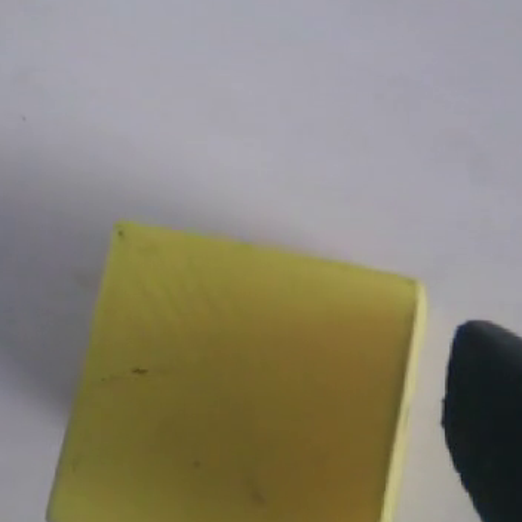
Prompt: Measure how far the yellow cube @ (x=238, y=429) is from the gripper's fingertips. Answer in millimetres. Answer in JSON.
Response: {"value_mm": 20}

